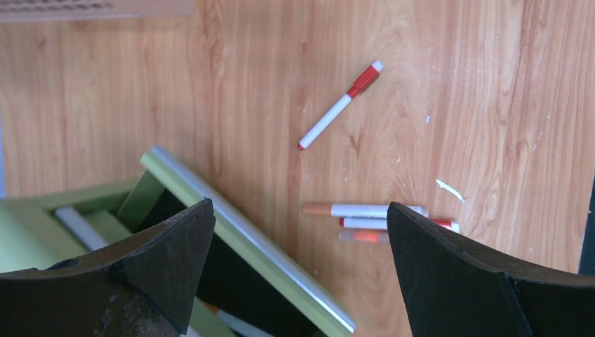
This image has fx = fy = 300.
The camera sees the spot at pixel (268,319) at a depth of 0.33 m.
The camera depth at the spot at pixel (244,99) is 0.33 m.
The Euclidean distance from the spot at pixel (244,99) to the spot at pixel (83,244) measures 0.20 m.
A straight line from the spot at pixel (336,123) to the spot at pixel (268,319) would be 0.22 m long.
Looking at the spot at pixel (169,168) and the spot at pixel (243,94), what sits nearer the lens is the spot at pixel (169,168).
In this photo, of the spot at pixel (336,123) and the spot at pixel (67,101), the one closer to the camera is the spot at pixel (336,123).
From the viewpoint of this photo, the spot at pixel (83,244) is 0.23 m away.
The vector from the spot at pixel (169,168) to the spot at pixel (67,101) has a length of 0.24 m.
